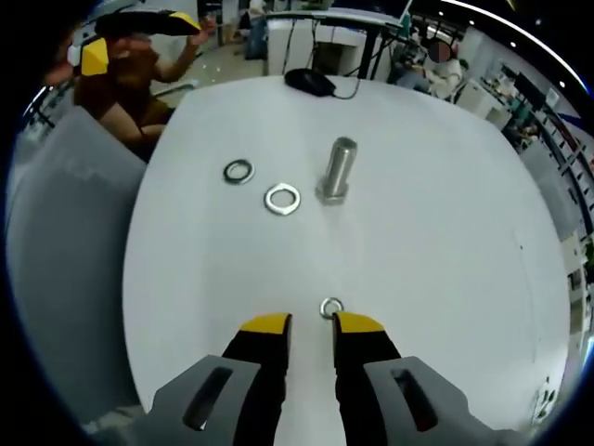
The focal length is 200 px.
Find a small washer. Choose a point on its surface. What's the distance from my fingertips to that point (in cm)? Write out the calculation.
Where the fingertips would meet: at (310, 316), depth ≈ 12.5 cm
Small washer: at (279, 188), depth ≈ 19.6 cm
Forward = object depth − fingertip depth = 19.6 − 12.5 = 7.1 cm
Right of the fingertips ≈ -2.9 cm
Down from the fingertips ≈ -10.1 cm
Straight-line distance = √(forward² + right² + down²) = √(7.1² + (-2.9)² + (-10.1)²) = 12.7 cm
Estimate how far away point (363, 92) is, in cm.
33.2
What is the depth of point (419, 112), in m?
0.325
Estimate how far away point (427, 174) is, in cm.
22.9
